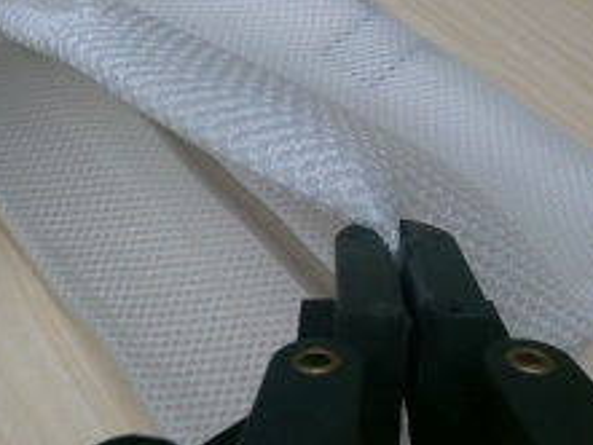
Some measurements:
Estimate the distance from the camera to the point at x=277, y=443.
The distance from the camera to the point at x=277, y=443 is 5.7 centimetres.
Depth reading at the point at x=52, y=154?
The point at x=52, y=154 appears at a camera distance of 27.0 centimetres.
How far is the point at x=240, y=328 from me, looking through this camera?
From the lens, the point at x=240, y=328 is about 22.6 centimetres away.
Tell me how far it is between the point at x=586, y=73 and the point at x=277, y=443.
The estimated distance from the point at x=277, y=443 to the point at x=586, y=73 is 26.1 centimetres.
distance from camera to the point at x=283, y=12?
The point at x=283, y=12 appears at a camera distance of 28.2 centimetres.
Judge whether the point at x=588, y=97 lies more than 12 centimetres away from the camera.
Yes.
